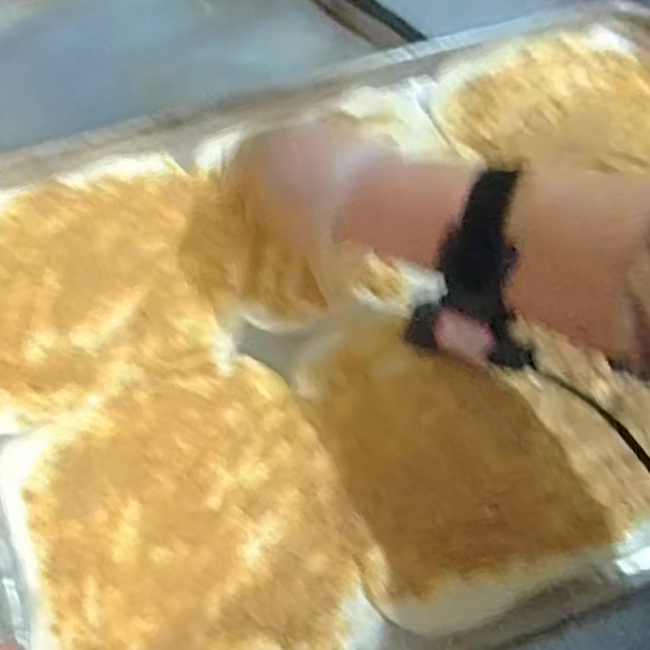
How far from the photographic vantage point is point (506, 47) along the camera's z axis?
608mm

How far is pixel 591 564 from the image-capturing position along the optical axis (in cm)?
42.3

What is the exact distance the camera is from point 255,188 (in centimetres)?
50.4

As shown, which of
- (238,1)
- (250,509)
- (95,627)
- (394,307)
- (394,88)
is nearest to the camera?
(95,627)

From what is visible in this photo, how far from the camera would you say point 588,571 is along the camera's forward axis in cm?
42.1

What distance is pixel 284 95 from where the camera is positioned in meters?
0.530

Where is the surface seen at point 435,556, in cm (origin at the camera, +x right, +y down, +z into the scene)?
(5.8, 13.1, 40.4)

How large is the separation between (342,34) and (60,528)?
0.483 metres

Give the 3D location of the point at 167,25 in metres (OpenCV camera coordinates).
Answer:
(-0.147, -0.271, 0.625)

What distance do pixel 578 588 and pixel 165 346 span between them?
0.277m

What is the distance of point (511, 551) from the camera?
0.414 m

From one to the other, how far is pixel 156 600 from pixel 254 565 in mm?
57

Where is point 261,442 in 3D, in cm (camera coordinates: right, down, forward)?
(-4.1, 7.2, 41.7)

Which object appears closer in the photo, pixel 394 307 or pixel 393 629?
pixel 393 629

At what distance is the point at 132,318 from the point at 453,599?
0.833 ft

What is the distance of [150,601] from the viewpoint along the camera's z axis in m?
0.363

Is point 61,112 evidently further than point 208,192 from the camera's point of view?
Yes

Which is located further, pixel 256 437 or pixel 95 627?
pixel 256 437

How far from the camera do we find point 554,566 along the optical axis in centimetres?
41.5

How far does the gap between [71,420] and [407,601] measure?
8.60 inches

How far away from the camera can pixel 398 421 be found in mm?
441

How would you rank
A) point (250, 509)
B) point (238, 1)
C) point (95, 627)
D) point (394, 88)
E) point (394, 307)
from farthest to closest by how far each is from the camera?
point (238, 1)
point (394, 88)
point (394, 307)
point (250, 509)
point (95, 627)

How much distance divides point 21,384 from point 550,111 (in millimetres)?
452
